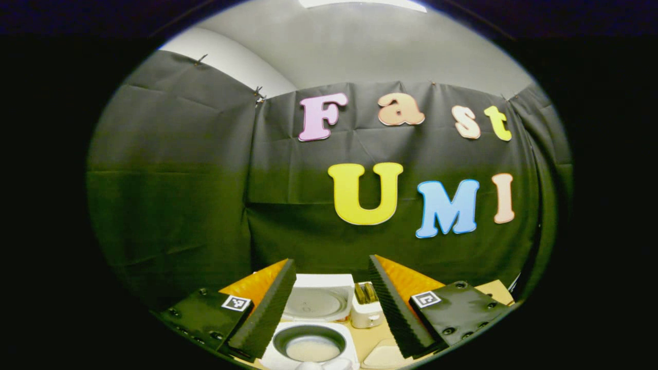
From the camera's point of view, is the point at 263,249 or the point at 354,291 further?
the point at 263,249

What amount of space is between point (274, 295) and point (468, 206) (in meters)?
0.93

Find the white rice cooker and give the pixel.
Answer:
(308, 329)

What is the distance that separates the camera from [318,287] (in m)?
0.32

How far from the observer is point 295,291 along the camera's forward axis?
32.8cm

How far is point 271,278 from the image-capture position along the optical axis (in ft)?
0.34

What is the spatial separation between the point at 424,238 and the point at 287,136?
1.01m

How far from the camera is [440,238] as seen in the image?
66.3 cm

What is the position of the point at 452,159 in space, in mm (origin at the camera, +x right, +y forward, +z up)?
(642, 671, 161)

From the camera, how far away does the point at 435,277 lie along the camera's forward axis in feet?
2.10

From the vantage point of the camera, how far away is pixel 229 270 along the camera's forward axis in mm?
702

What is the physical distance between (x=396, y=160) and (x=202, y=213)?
3.365ft

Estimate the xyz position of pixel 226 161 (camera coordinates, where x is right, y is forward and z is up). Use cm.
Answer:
(-59.0, 81.0, 16.8)

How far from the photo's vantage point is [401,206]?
73.7cm

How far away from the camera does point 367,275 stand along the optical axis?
0.75 metres

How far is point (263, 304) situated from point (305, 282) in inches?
12.48

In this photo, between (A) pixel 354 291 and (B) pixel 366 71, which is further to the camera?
(B) pixel 366 71

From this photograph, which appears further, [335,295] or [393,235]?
[393,235]
